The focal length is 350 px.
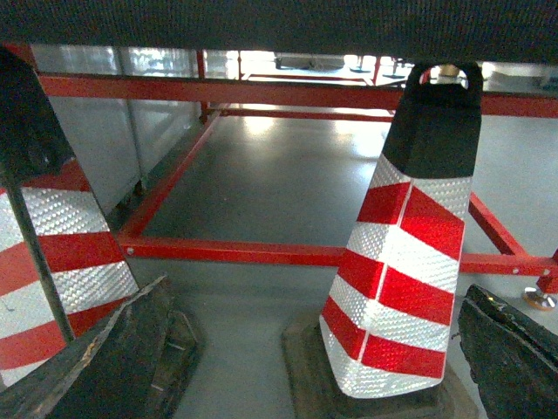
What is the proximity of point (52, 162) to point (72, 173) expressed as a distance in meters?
0.033

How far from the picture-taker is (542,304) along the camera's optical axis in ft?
3.134

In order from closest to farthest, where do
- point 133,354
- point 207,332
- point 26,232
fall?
point 133,354 < point 26,232 < point 207,332

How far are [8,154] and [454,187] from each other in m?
0.559

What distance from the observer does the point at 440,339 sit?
601 millimetres

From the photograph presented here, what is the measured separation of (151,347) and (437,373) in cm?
67.6

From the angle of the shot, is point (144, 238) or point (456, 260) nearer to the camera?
point (456, 260)

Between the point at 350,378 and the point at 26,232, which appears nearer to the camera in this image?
the point at 26,232

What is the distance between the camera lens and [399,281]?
1.738 feet

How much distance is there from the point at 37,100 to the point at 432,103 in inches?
19.52

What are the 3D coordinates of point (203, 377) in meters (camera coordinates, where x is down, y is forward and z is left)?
(0.341, 0.748, 0.178)

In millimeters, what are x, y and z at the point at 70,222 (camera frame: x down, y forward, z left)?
(6, 493, 305)

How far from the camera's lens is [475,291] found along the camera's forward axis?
0.097m

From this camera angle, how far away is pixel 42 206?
1.482 feet

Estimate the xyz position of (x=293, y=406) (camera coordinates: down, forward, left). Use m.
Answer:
(0.378, 0.702, -0.012)

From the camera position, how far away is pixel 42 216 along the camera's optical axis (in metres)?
0.453

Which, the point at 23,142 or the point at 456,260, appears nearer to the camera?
the point at 23,142

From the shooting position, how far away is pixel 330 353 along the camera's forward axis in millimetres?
687

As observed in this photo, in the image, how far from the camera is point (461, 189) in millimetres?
481

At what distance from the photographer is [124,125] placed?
3.826 ft

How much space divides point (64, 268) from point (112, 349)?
0.501m

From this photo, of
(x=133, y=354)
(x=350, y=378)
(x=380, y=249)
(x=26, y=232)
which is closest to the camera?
(x=133, y=354)

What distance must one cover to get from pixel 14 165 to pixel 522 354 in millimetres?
513
